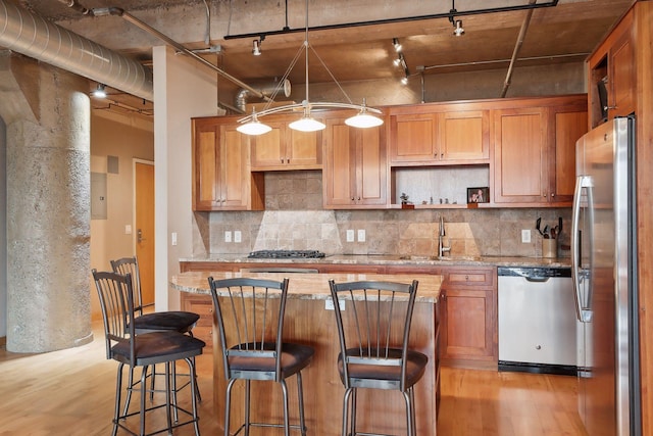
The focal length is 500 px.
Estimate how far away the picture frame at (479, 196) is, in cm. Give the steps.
Opposite edges: (466, 195), (489, 195)
Actual span ≈ 22.9 cm
Span in the image = 489 - 466 = 23 px
Depth = focal length × actual span / span in the image = 500 × 22.9 / 23 = 497.8 cm
